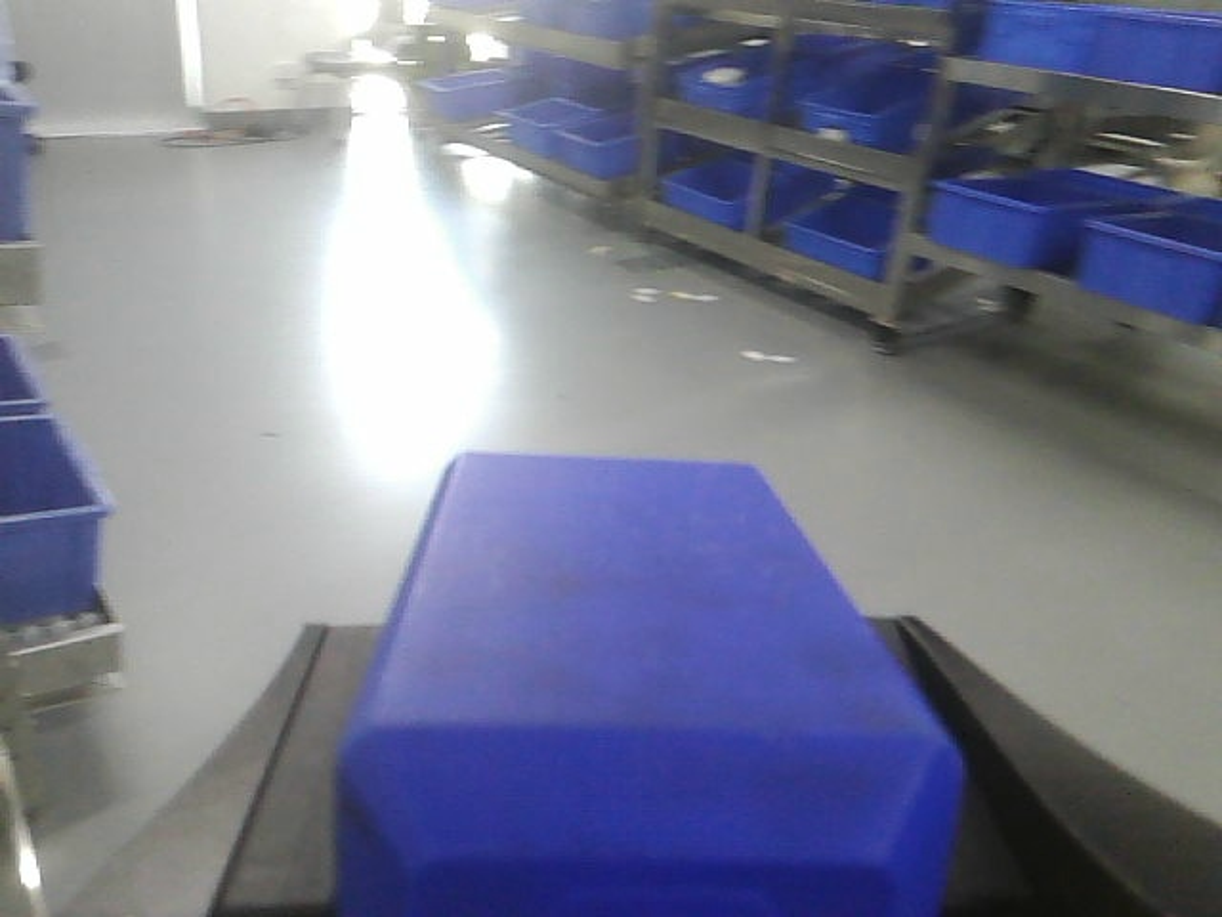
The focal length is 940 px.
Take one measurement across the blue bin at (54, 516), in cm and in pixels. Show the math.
Actual size ≈ 30.3 cm
Edge pixels: (54, 421), (54, 614)
Size in pixels = 614 − 421 = 193 px
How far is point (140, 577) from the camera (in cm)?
179.7
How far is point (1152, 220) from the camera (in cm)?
256.0
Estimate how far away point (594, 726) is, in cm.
7.2
